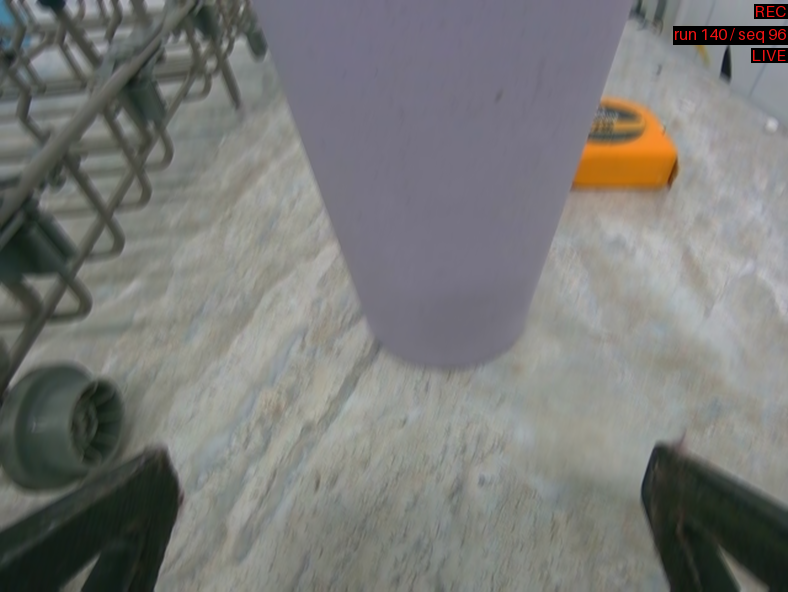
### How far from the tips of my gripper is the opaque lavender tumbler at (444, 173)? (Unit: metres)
0.06 m

